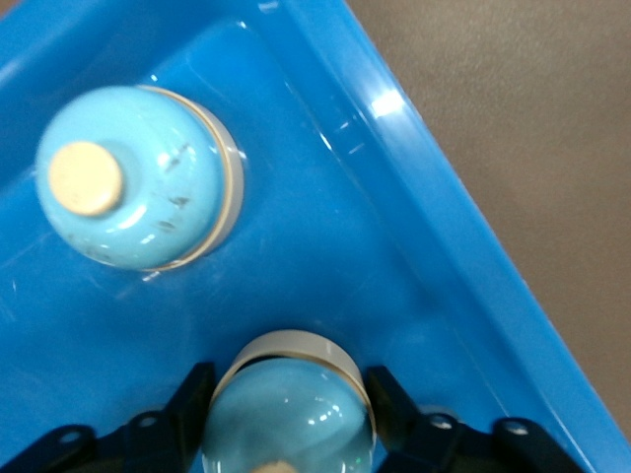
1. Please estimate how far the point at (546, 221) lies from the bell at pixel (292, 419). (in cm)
approx. 11.2 cm
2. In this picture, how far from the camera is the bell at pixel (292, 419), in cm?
approx. 11.4 cm
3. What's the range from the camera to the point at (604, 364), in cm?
approx. 14.2 cm
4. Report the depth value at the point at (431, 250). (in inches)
approx. 4.7 in
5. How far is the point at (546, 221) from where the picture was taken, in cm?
approx. 13.8 cm
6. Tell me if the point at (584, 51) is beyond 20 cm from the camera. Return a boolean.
false
